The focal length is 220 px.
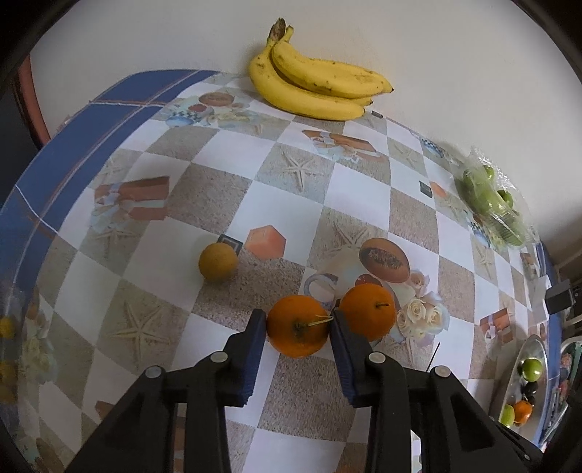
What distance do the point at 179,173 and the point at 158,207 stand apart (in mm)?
41

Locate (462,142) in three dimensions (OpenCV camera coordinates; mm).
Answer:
(316, -215, 291)

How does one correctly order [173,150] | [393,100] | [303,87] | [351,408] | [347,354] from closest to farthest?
[347,354]
[351,408]
[173,150]
[303,87]
[393,100]

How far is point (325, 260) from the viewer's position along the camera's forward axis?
0.174m

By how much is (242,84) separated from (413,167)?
0.952 ft

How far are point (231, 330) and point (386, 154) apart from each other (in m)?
0.269

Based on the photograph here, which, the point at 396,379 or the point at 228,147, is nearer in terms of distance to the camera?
the point at 396,379

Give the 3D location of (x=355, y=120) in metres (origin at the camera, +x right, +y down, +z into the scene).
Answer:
(0.090, -0.202, 0.280)

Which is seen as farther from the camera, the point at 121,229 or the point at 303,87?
the point at 303,87

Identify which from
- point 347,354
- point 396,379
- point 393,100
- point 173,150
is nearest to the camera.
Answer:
point 396,379

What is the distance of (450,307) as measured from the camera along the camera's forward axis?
18.0 cm

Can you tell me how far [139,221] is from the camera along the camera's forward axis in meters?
0.154

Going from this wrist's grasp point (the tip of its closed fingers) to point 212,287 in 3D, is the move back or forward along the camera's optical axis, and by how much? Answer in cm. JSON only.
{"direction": "forward", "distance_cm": 1.8}

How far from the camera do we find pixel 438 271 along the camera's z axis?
193 mm

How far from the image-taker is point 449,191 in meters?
0.258

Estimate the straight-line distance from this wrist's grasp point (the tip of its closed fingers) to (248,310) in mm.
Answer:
36

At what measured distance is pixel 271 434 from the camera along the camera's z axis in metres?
0.114

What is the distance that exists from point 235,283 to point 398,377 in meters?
0.121

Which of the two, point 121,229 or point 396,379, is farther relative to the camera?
point 121,229

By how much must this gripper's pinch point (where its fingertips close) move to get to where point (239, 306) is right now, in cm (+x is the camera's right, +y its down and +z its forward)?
(-3.7, 0.0, 1.7)

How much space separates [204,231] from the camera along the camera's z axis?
163mm

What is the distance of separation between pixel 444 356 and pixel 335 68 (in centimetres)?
36.2

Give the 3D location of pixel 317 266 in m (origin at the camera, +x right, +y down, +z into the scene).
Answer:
(0.017, 0.008, 0.171)

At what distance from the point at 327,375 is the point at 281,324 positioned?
0.060 metres

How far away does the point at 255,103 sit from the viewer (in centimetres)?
25.1

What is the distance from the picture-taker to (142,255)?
0.145m

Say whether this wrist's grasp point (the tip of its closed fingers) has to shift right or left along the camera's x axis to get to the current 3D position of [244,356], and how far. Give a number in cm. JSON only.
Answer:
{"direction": "left", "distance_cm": 1.9}
